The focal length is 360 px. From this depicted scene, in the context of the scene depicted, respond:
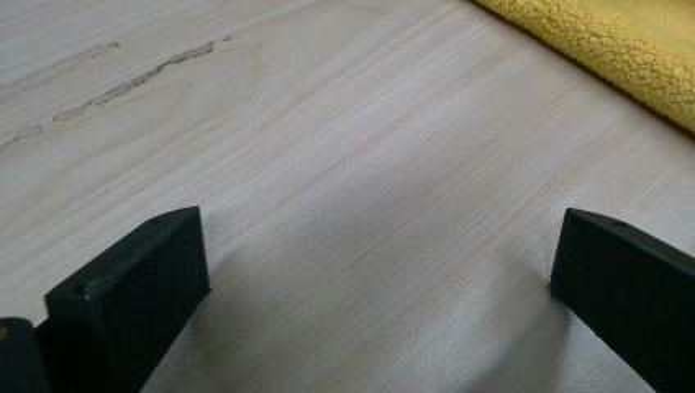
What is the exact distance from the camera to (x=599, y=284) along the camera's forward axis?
0.072 m

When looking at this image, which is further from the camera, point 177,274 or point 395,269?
point 395,269

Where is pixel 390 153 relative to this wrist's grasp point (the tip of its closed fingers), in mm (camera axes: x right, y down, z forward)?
(5, -22, 3)

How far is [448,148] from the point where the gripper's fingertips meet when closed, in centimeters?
3.3

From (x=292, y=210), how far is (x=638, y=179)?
109 mm

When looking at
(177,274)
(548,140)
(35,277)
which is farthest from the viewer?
(548,140)

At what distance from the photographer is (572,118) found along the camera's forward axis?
0.403 feet

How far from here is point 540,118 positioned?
0.123 m

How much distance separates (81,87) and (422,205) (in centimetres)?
13.0

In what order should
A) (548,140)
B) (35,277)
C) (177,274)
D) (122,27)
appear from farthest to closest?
(122,27), (548,140), (35,277), (177,274)

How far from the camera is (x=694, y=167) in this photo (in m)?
0.114

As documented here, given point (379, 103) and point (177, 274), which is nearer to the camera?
point (177, 274)

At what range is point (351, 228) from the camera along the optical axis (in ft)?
0.343

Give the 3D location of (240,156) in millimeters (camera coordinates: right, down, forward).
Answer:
(-35, -13, 116)

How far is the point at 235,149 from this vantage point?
0.117m

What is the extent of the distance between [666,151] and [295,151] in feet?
0.401

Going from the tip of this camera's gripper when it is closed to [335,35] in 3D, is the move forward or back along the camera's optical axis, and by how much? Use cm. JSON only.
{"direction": "forward", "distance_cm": 2.8}

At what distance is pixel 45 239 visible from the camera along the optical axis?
4.06 inches

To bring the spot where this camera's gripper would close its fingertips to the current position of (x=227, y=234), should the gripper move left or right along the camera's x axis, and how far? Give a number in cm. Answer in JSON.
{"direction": "left", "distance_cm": 4.5}

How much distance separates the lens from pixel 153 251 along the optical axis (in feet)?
0.210

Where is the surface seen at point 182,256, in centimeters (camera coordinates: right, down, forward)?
(-3.4, 1.2, 7.3)

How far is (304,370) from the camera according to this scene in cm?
8.8

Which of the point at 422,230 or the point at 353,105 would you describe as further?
the point at 353,105

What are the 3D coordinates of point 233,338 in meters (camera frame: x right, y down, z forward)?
(-0.029, 0.036, 0.091)

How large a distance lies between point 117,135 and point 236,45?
0.055 meters

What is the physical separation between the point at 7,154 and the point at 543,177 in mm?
174

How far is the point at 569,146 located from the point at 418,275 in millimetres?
69
